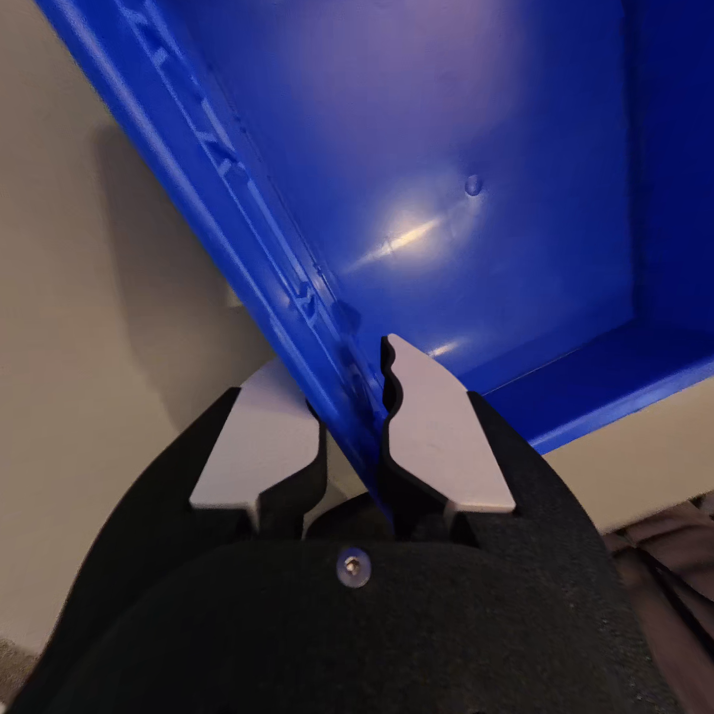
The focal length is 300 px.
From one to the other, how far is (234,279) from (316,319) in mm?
42

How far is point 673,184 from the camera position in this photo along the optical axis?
16.1cm

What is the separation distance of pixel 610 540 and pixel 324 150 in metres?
0.529

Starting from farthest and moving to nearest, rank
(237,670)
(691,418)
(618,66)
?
(691,418), (618,66), (237,670)

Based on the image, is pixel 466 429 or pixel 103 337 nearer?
pixel 466 429

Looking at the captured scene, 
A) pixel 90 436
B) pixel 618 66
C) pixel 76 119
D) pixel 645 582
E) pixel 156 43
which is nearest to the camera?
pixel 156 43

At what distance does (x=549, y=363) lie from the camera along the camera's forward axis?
212mm

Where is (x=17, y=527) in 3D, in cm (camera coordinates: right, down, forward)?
(-23.0, 11.5, 20.3)

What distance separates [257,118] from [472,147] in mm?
104

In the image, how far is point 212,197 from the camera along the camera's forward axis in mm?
69

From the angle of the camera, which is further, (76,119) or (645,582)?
(645,582)

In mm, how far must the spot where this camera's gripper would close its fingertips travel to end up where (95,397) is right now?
158

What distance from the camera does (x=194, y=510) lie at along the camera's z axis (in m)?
0.061

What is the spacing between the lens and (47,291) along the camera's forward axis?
0.149m

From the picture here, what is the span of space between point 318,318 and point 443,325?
3.99 inches

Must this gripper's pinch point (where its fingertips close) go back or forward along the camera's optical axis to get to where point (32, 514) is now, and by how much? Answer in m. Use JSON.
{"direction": "forward", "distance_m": 0.056}

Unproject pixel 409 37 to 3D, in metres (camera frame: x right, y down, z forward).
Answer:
(0.023, -0.140, 0.131)

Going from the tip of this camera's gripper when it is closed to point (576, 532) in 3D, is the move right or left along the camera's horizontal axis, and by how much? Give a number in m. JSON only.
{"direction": "right", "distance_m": 0.044}

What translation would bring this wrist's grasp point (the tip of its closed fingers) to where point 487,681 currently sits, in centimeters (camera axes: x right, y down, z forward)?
(1.8, 5.0, -10.6)

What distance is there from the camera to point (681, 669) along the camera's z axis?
0.284m

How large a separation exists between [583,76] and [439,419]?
0.622ft

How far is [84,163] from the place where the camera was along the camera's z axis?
0.132 metres

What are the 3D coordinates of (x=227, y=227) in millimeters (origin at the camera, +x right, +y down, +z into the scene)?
(-30, -30, 70)

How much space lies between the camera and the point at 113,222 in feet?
0.466

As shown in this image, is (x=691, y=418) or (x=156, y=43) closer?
(x=156, y=43)

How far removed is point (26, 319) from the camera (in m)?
0.153
